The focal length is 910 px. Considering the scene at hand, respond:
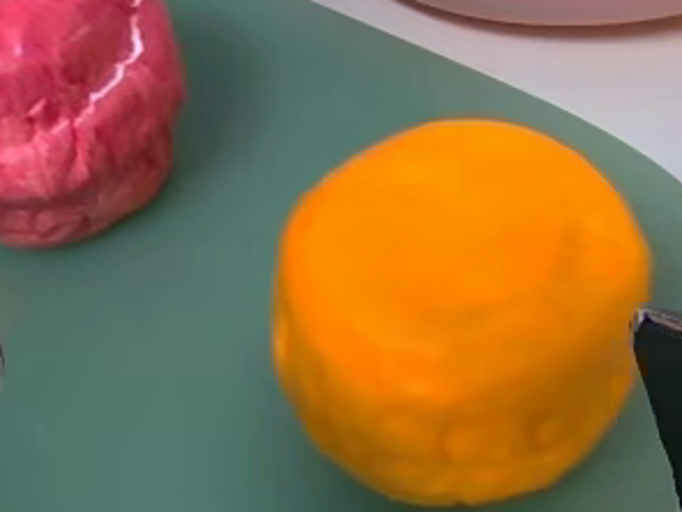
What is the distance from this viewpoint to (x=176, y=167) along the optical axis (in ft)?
0.798

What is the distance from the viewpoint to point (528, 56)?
0.260 metres

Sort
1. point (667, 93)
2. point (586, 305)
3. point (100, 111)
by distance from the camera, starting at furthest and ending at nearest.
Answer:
point (667, 93) → point (100, 111) → point (586, 305)

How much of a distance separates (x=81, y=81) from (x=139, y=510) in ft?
0.306

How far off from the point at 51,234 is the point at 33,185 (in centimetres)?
2.1

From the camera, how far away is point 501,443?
0.483ft

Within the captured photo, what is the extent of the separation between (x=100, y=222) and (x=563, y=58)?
0.433 ft

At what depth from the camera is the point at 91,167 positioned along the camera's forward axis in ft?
0.669

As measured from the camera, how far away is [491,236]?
14.9 cm

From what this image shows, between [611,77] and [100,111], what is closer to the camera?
[100,111]

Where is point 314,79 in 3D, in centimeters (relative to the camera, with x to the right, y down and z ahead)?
(-0.8, -5.0, 26.1)

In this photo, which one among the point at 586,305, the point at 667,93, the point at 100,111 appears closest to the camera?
the point at 586,305

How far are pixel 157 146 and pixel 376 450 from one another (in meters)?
0.105

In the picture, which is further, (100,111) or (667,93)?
(667,93)

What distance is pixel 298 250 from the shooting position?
6.00 inches

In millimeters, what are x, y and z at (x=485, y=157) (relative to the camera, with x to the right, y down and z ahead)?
(24, -16, 159)

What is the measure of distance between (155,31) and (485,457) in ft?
0.405

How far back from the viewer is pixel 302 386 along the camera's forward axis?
153 millimetres

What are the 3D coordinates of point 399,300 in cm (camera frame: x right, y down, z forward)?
(0.9, 0.7, 14.4)

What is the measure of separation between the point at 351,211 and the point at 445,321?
1.06 inches

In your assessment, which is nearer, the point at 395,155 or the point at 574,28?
the point at 395,155

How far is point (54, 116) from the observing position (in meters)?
0.196

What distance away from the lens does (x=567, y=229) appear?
149 mm
